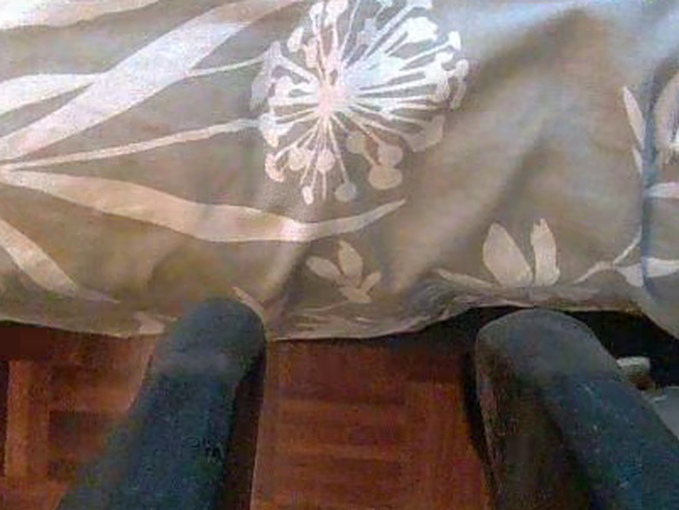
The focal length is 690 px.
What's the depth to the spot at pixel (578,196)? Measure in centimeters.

~24 cm

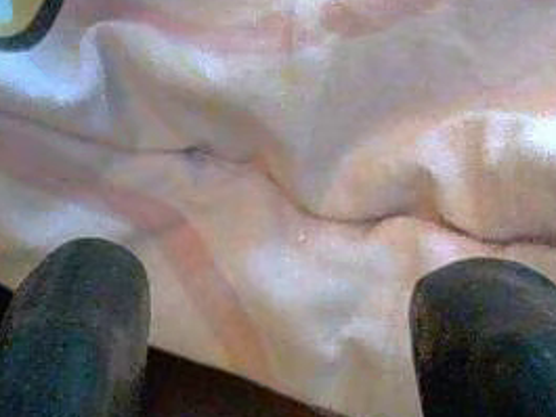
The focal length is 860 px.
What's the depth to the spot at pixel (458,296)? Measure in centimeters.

~9 cm

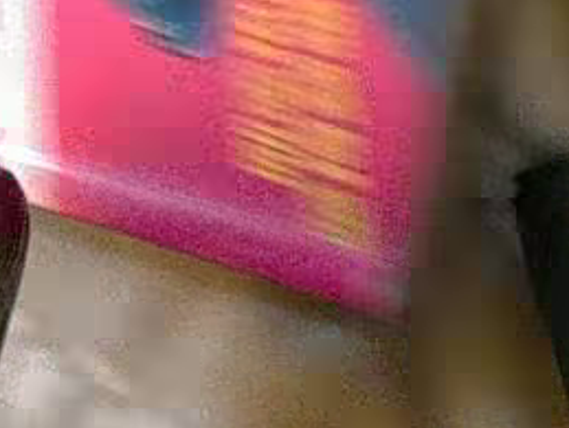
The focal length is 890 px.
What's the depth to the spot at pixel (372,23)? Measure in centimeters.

~9 cm

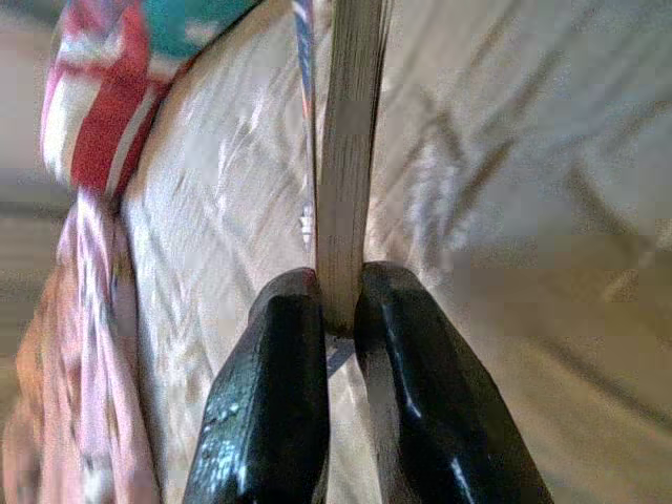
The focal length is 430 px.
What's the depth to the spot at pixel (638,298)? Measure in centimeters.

~21 cm

